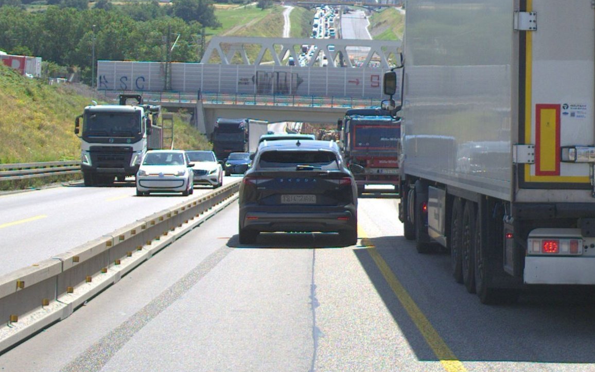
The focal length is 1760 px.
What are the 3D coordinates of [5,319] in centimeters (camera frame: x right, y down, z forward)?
(-206, 93, 1250)

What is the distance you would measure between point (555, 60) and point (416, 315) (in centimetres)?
324

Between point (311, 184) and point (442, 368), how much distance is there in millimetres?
13887

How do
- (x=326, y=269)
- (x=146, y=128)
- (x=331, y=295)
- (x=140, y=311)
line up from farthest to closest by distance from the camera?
1. (x=146, y=128)
2. (x=326, y=269)
3. (x=331, y=295)
4. (x=140, y=311)

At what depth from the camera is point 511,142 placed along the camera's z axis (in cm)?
1509

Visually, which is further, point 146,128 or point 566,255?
point 146,128

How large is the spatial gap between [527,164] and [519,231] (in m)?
2.20

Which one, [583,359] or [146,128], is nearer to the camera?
[583,359]

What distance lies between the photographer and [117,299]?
16870 mm

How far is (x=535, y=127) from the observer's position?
44.1ft

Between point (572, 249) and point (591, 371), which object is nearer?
point (591, 371)

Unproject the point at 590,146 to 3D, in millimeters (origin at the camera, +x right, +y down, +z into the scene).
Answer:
(2242, -299, 13441)

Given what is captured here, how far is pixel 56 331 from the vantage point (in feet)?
46.2

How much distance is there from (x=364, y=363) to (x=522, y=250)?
14.1ft

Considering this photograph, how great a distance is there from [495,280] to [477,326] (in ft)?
7.13

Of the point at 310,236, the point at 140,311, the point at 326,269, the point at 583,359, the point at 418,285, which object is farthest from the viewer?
the point at 310,236

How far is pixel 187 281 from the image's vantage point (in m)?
19.2

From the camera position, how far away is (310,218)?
25789 millimetres

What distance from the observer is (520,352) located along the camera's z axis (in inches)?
515

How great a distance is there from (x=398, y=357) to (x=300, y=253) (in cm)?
1169

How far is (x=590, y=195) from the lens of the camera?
1346cm

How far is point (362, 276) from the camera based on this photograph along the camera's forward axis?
66.8ft

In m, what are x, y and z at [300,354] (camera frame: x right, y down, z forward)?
(0.02, 1.21, 12.71)
